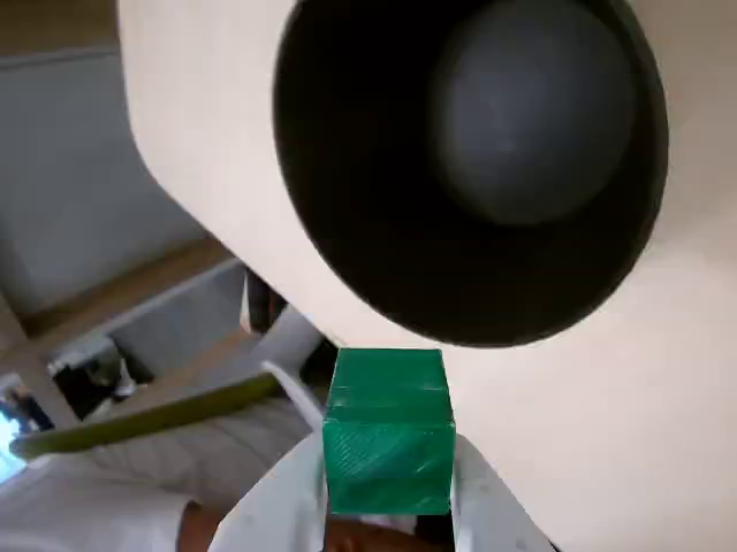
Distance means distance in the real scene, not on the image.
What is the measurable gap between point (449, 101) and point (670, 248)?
11.0 centimetres

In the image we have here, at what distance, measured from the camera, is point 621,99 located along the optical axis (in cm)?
20.1

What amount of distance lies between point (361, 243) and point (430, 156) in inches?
2.29

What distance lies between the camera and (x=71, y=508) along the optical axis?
0.38 metres

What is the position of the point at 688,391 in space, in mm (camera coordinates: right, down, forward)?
(114, 50, 237)

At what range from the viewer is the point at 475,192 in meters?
0.27

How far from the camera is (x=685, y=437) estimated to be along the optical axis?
0.818ft

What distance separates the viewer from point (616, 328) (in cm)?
24.8

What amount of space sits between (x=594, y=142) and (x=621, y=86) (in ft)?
0.08

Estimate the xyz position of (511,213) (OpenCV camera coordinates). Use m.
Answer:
(0.041, -0.025, 0.262)

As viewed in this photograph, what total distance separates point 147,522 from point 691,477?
35.5 cm

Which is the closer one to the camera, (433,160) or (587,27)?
(587,27)

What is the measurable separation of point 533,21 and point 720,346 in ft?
0.46

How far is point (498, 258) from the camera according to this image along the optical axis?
9.50 inches

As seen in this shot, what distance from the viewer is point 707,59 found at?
6.77 inches

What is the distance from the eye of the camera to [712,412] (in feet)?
0.77

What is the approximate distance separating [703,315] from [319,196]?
0.15 meters

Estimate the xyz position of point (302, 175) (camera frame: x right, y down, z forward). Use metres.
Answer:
(-0.040, -0.035, 0.223)

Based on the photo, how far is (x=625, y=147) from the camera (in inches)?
8.23
